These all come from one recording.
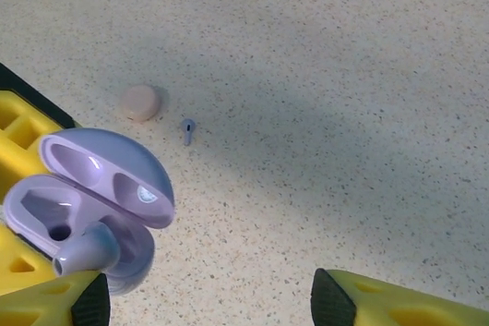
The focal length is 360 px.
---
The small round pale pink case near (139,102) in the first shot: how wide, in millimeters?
about 50 mm

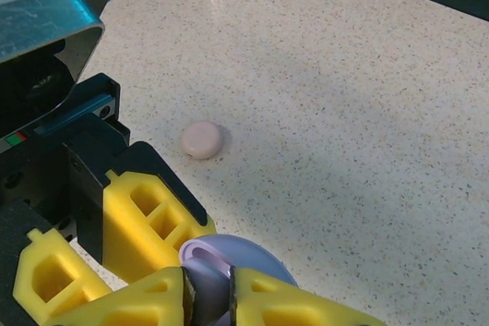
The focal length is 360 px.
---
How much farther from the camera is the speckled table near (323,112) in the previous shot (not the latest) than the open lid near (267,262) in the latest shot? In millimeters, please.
309 mm

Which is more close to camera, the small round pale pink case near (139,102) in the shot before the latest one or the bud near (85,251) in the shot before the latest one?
the bud

